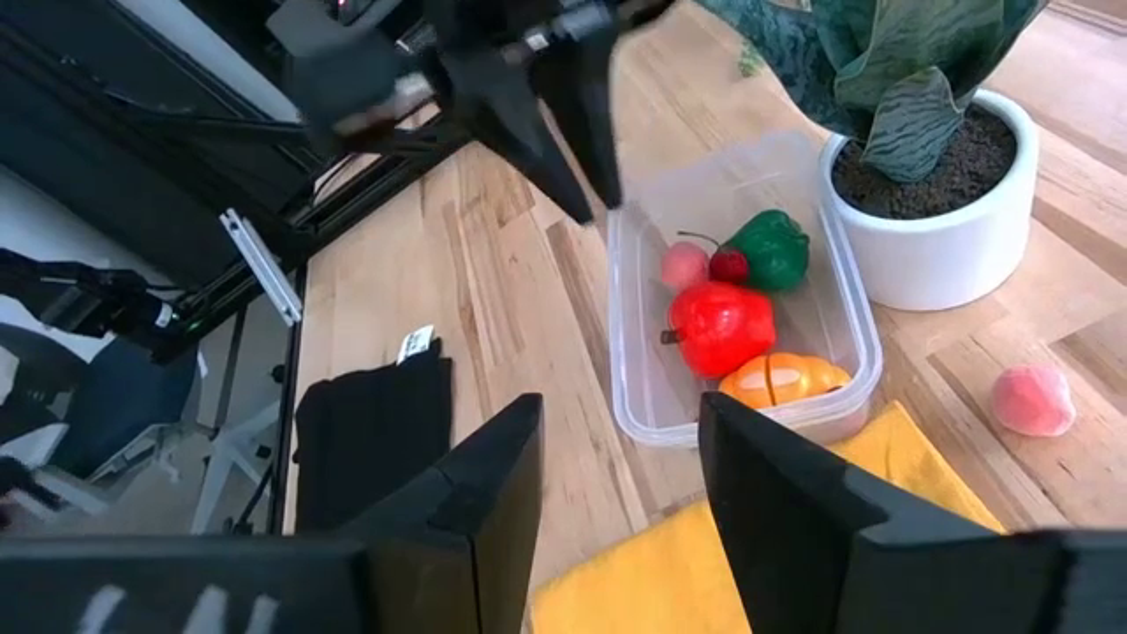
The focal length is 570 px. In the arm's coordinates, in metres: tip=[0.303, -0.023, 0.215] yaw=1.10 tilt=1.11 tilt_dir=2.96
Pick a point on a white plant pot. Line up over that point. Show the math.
White plant pot: pixel (935, 226)
Spot straight below the gripper: (845, 624)
Gap right in the picture ≈ 0.093 m
Gap up in the picture ≈ 0.142 m
Picture right, in the arm's axes = (cos(yaw), sin(yaw)) = (cos(1.10), sin(1.10)) = (0.454, 0.891)
Picture up, in the arm's axes = (-sin(yaw), cos(yaw)) = (-0.891, 0.454)
Move = gap right × picture right + gap up × picture up = 0.093 × (0.454, 0.891) + 0.142 × (-0.891, 0.454) = (-0.084, 0.147) m
New position = tip + move = (0.303, -0.023) + (-0.084, 0.147) = (0.219, 0.124) m
Length of the move = √((-0.084)² + 0.147²) = 0.169 m
Lined up already (within 0.02 m)? 0.169 ≥ 0.02, so no
